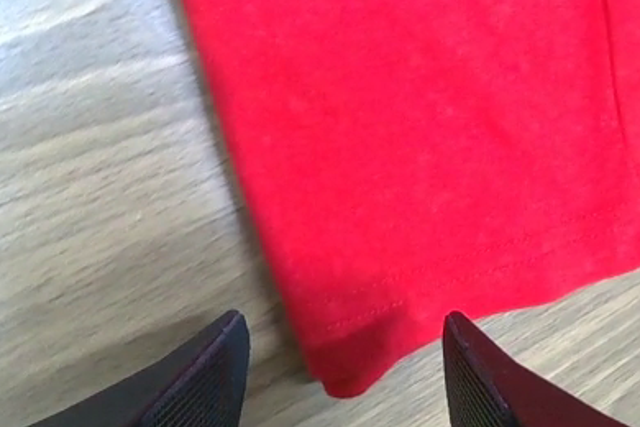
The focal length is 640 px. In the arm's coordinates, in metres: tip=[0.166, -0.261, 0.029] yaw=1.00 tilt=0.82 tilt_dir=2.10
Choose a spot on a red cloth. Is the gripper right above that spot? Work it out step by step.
Red cloth: pixel (507, 74)
Going straight down, the gripper lands at: (318, 314)
Error right in the image ≈ 0.055 m
Error up in the image ≈ 0.060 m
Image right, in the arm's axes = (cos(yaw), sin(yaw)) = (cos(1.00), sin(1.00)) = (0.540, 0.841)
Image up, in the arm's axes = (-sin(yaw), cos(yaw)) = (-0.841, 0.540)
Move = error right × image right + error up × image up = 0.055 × (0.540, 0.841) + 0.060 × (-0.841, 0.540) = (-0.021, 0.079) m
Target = tip + move = (0.166, -0.261) + (-0.021, 0.079) = (0.145, -0.182) m
Distance to move = √((-0.021)² + 0.079²) = 0.082 m
Lined up (within 0.02 m)? 0.082 ≥ 0.02, so no
